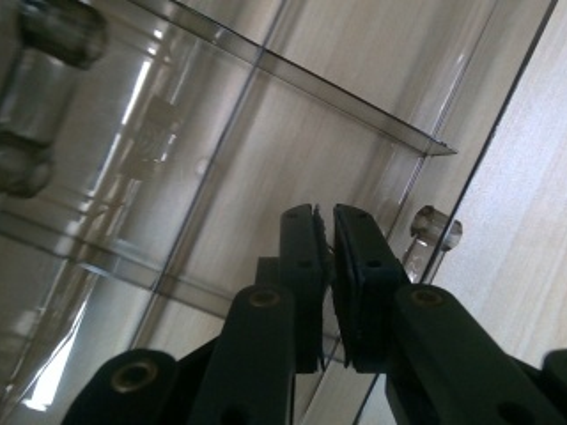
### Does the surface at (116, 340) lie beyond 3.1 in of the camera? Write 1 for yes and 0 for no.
1

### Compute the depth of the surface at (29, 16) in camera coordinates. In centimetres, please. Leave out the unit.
6.2

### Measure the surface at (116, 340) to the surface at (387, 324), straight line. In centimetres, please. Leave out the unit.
8.9

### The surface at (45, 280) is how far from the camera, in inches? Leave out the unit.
4.6

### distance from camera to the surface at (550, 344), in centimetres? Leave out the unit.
14.5

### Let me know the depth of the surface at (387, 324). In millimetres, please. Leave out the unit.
77

